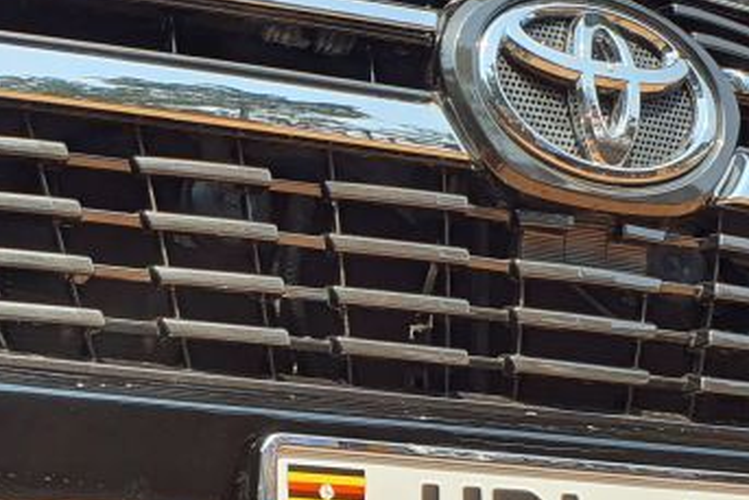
Input: Quick check: how far is the chrome accent piece at column 140, row 88 from the chrome badge at column 588, row 99?
Output: Around 0.33 m.
Input: Need depth of the chrome badge at column 588, row 99 from the camera.
Output: 1.81 m, roughly.
Input: Give me the direct distance from point column 236, row 282 to point column 492, row 140.
Output: Roughly 0.21 m in a straight line.
Input: Estimate depth: the chrome accent piece at column 140, row 88.
Output: About 1.68 m.
Input: Compute the norm of the vector from point column 590, row 79 to point column 92, row 426.
Output: ~0.46 m
Input: Depth estimate for point column 92, row 426, please.
Output: Its depth is about 1.63 m.
Input: Checking: how far is point column 236, row 282 from my camera right now?
Output: It's 1.70 m away.
